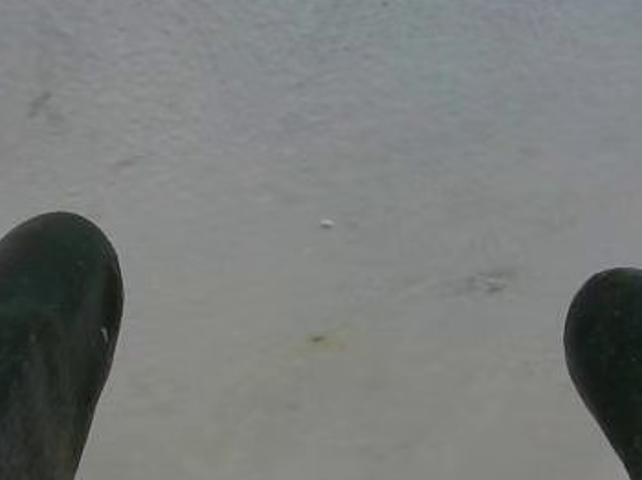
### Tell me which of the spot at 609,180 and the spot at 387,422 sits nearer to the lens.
The spot at 609,180

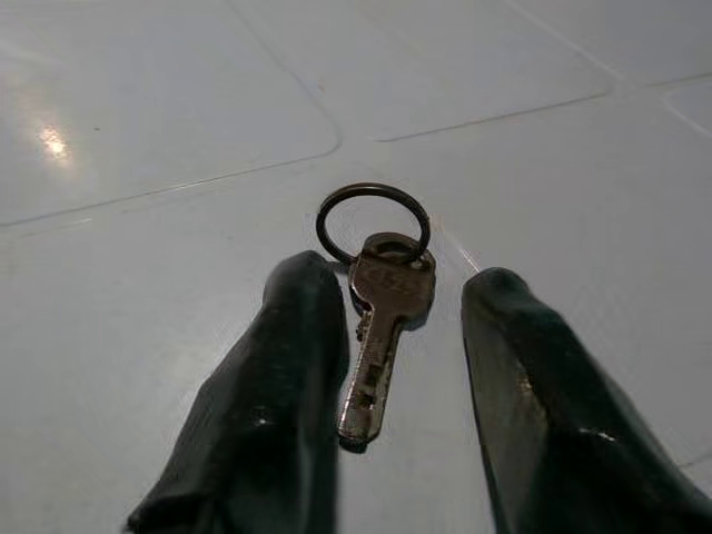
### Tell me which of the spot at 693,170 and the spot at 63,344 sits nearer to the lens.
The spot at 63,344

